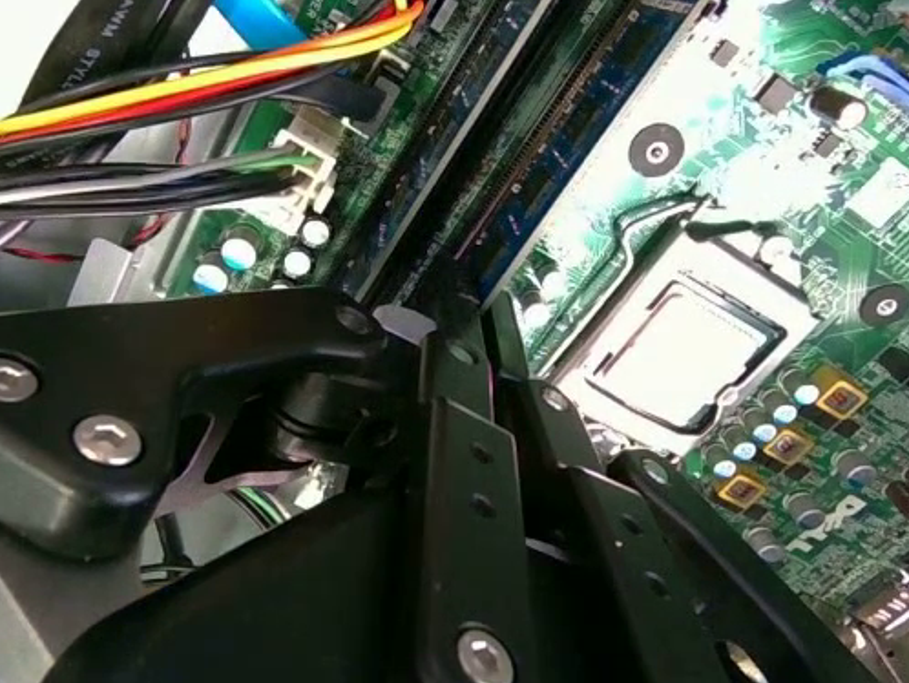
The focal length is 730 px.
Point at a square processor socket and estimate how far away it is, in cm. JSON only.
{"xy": [698, 325], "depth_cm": 17.6}
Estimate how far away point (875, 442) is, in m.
0.202
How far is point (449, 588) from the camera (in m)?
0.071
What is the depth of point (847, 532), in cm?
22.1
